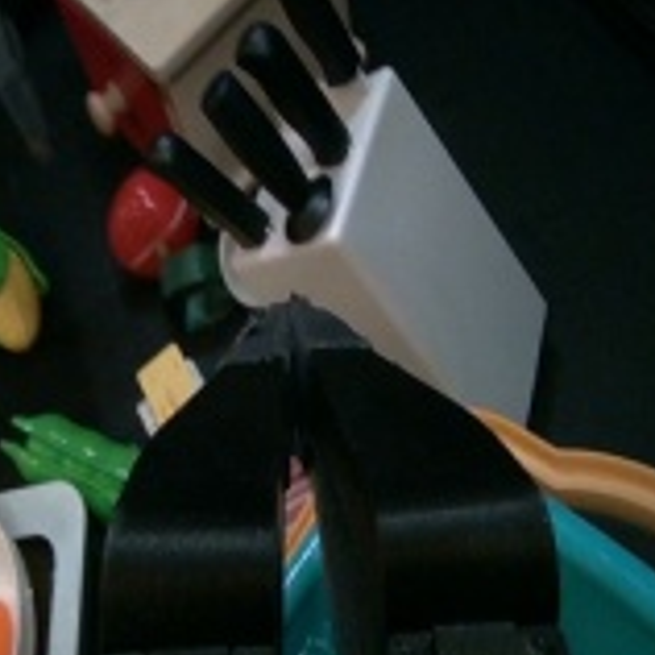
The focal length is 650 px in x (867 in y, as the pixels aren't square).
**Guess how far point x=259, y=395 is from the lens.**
Roughly 4.0 in

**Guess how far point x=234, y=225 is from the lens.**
Roughly 10.4 in

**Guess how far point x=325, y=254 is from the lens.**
Roughly 9.7 in

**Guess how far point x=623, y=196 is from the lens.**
Roughly 14.8 in

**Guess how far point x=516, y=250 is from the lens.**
Roughly 14.6 in

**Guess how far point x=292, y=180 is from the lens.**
Roughly 9.6 in

